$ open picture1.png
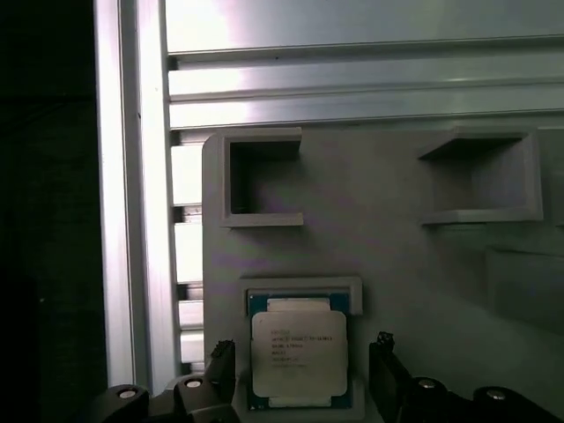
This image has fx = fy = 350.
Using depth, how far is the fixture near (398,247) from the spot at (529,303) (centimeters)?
5.9 cm

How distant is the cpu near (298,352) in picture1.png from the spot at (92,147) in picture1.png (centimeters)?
105.5 cm

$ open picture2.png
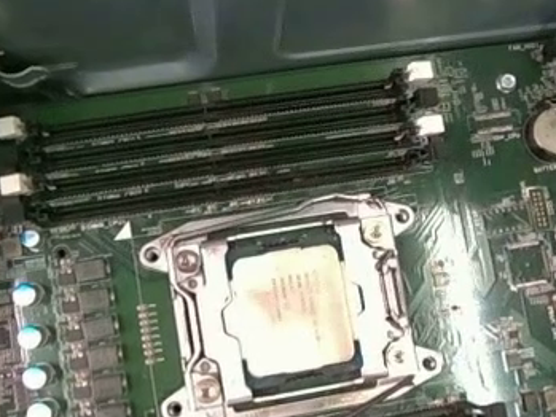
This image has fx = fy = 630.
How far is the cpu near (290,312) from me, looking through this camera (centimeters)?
22.5 cm

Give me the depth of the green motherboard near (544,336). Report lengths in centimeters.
23.7 cm

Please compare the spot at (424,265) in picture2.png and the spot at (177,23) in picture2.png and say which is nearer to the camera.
the spot at (177,23) in picture2.png

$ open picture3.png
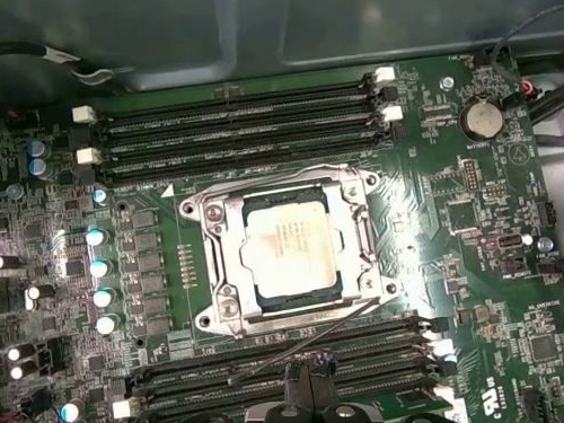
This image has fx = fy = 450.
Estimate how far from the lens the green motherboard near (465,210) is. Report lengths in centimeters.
23.7 cm

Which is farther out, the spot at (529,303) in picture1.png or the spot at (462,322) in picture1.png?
the spot at (462,322) in picture1.png

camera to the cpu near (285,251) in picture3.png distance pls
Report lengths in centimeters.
21.9 cm

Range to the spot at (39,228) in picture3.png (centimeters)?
21.7 cm

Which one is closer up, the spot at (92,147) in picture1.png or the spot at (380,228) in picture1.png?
the spot at (380,228) in picture1.png

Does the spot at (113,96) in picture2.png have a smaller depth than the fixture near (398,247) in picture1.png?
no

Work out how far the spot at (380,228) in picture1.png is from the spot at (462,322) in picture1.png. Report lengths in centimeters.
6.2 cm

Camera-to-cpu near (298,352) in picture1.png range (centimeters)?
15.6 cm

